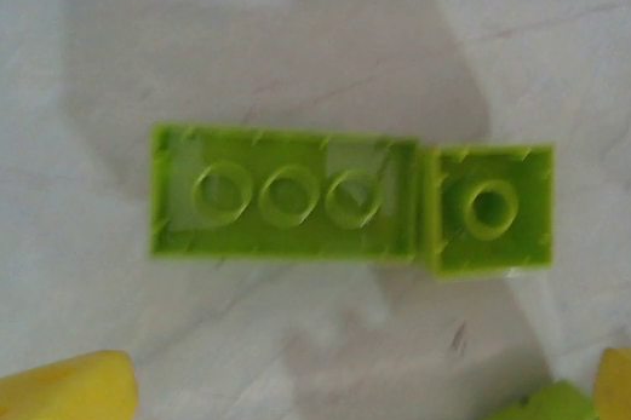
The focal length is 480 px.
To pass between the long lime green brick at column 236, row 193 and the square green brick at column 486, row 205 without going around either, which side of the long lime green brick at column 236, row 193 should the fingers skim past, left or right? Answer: right
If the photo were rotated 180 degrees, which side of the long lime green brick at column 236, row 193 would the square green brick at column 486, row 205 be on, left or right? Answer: left
